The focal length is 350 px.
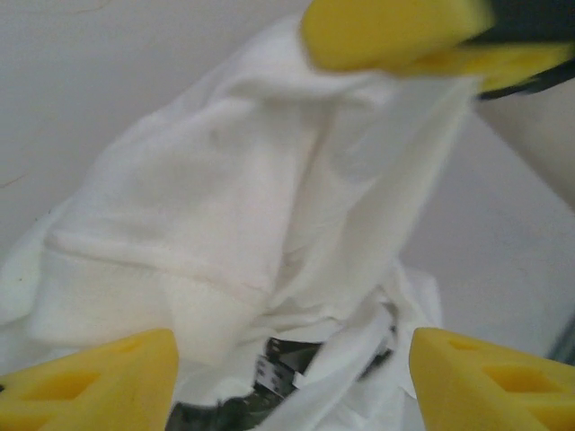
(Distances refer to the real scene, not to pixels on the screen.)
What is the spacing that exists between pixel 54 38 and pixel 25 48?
0.03 metres

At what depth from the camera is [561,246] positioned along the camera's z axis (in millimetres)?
492

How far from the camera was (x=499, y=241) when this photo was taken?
455 millimetres

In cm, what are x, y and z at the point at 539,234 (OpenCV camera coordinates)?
(35.1, 2.8, 48.8)

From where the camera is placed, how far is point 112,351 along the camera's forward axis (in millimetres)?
78

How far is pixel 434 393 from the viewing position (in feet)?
0.26

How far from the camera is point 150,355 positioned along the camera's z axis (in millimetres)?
79

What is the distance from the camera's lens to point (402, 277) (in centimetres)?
37.4

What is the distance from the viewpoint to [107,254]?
0.10 m

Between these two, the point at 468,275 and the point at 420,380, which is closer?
the point at 420,380

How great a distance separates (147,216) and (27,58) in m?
0.40

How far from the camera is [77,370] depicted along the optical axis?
2.82 inches

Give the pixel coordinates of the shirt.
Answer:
(225, 206)

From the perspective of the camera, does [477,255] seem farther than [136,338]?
Yes

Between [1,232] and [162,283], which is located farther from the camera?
[1,232]

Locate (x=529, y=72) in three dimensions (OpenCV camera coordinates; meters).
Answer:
(0.059, -0.035, 0.086)

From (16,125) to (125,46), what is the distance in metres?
0.16
